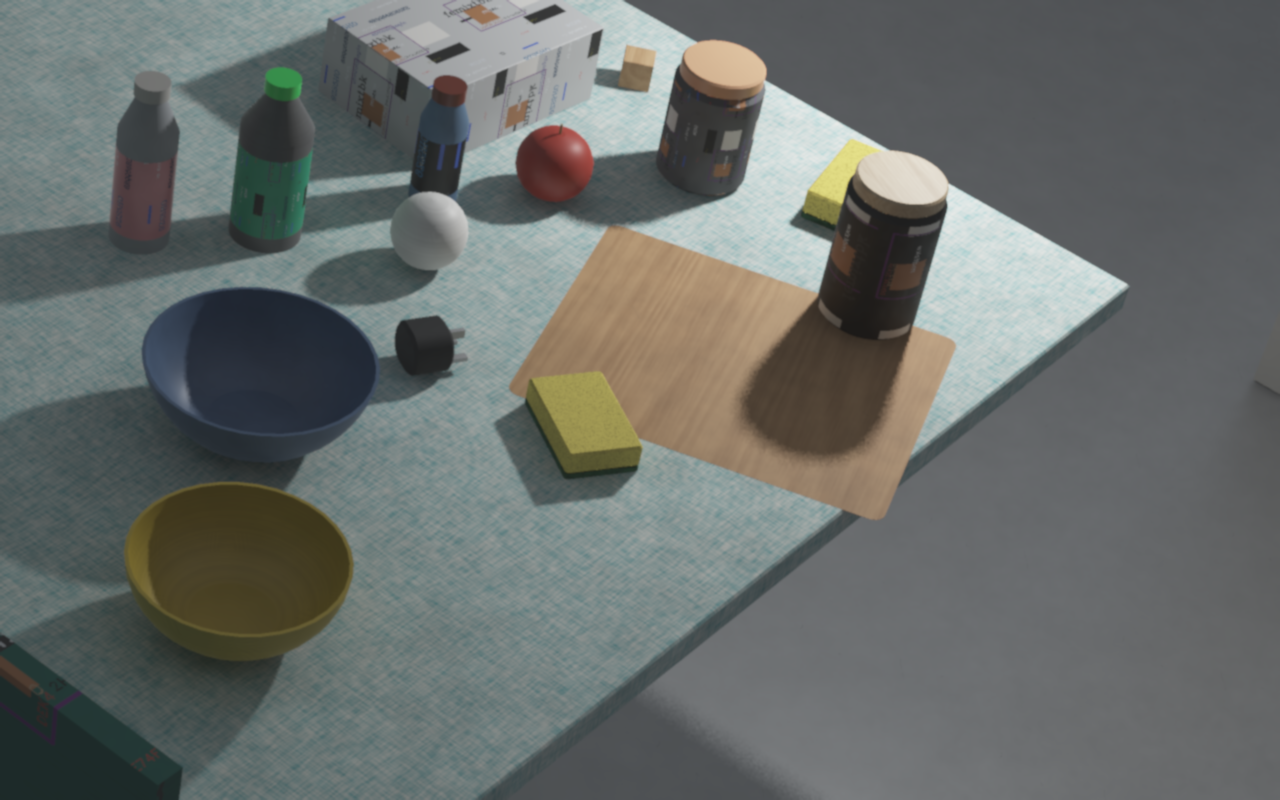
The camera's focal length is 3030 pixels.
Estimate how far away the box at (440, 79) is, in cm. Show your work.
Real span ≈ 25.6 cm
Opposite edges: (320, 79), (593, 79)
Apparent span = 593 - 320 = 273 px
Depth = focal length × real span / apparent span = 3030 × 25.6 / 273 = 284.1 cm
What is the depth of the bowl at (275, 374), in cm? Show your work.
Real span ≈ 18.2 cm
Opposite edges: (145, 374), (379, 374)
Apparent span = 379 - 145 = 234 px
Depth = focal length × real span / apparent span = 3030 × 18.2 / 234 = 235.7 cm
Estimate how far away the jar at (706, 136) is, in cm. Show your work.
Real span ≈ 13.9 cm
Opposite edges: (694, 193), (728, 43)
Apparent span = √((728 - 694)² + (193 - 43)²) = 154 px
Depth = focal length × real span / apparent span = 3030 × 13.9 / 154 = 273.5 cm
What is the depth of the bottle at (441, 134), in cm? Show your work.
Real span ≈ 10.6 cm
Opposite edges: (433, 191), (451, 75)
Apparent span = √((451 - 433)² + (191 - 75)²) = 117 px
Depth = focal length × real span / apparent span = 3030 × 10.6 / 117 = 274.5 cm
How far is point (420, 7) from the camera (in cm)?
277.3
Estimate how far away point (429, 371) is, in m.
2.475
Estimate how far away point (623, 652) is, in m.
2.271
